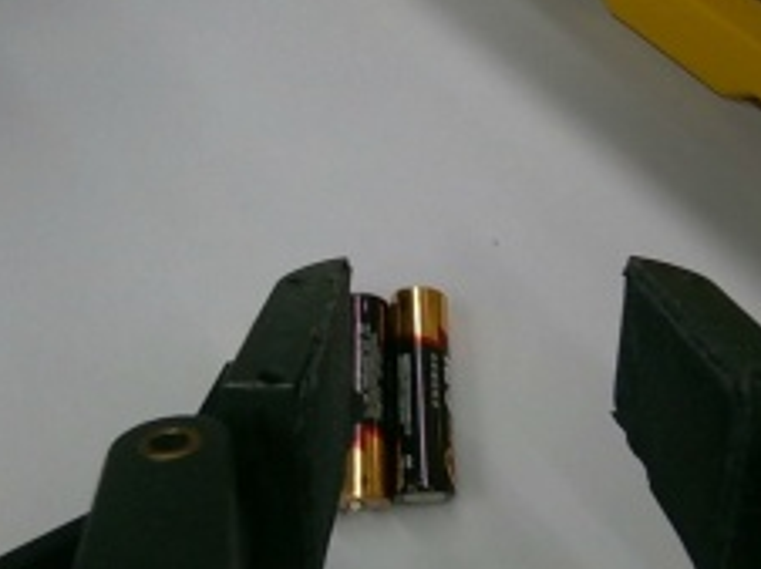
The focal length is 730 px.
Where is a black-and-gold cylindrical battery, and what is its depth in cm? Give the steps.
Position in the image: (419, 304)
Edge pixels: (418, 287), (426, 499)
Size in pixels = √((426 − 418)² + (499 − 287)²) = 212 px
Physical size ≈ 4.9 cm
Distance from the camera = focal length × physical size / size in pixels = 730 × 4.9 / 212 = 16.9 cm
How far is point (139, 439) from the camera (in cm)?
6.9
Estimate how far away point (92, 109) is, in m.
0.219
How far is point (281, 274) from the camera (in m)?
0.190
